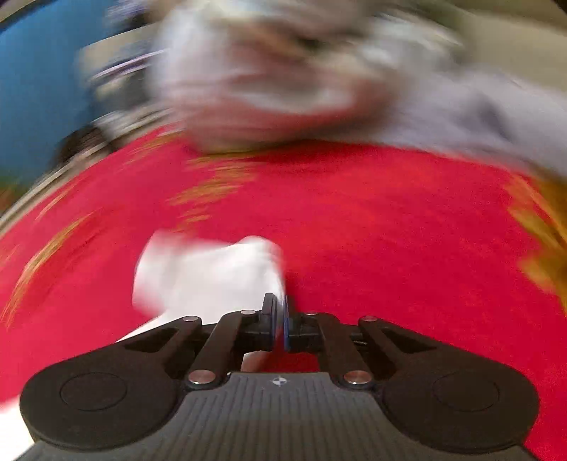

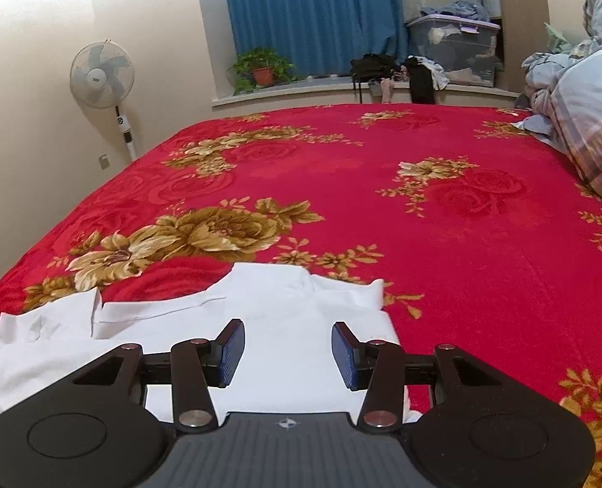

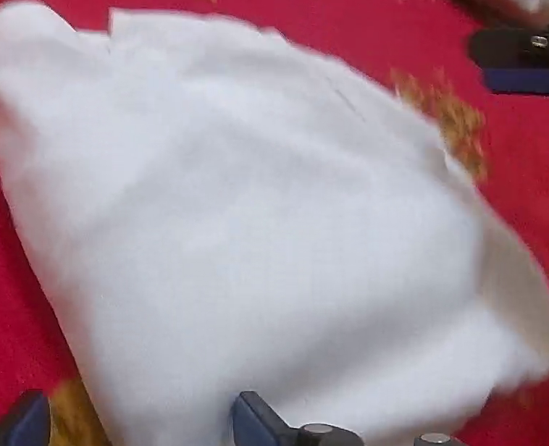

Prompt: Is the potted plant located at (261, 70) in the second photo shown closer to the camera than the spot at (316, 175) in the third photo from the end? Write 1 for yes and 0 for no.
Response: 0

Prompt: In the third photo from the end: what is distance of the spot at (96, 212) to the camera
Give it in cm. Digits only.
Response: 51.6

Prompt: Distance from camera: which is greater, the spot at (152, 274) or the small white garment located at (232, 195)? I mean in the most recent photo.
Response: small white garment located at (232, 195)

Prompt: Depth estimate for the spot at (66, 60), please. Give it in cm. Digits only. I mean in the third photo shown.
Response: 21.2

